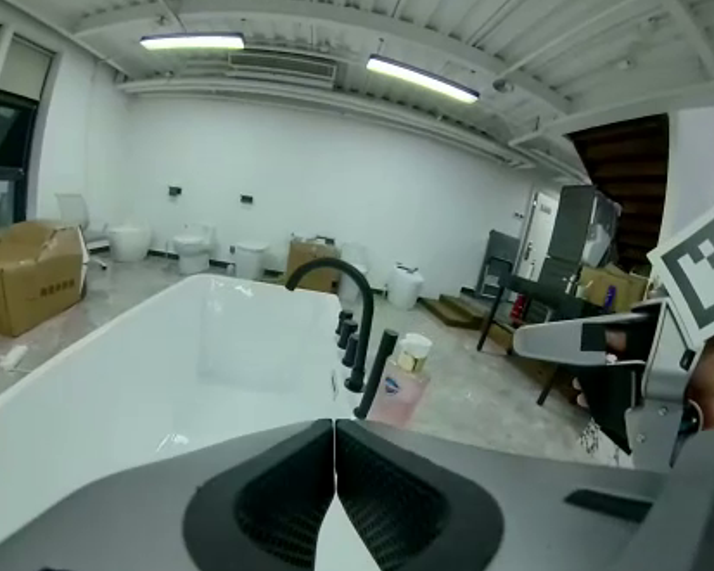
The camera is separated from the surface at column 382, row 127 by 133.9 in.
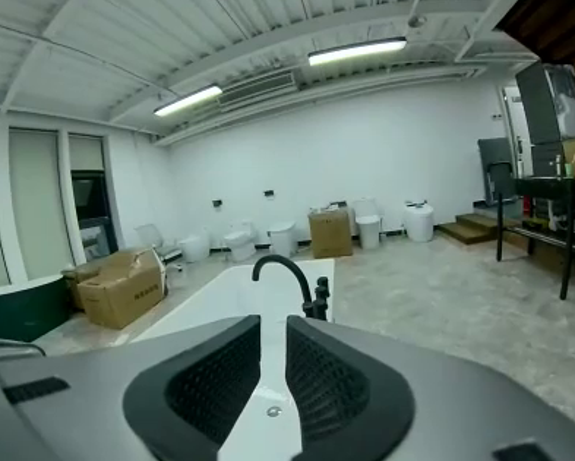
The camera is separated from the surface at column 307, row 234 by 153.9 in.
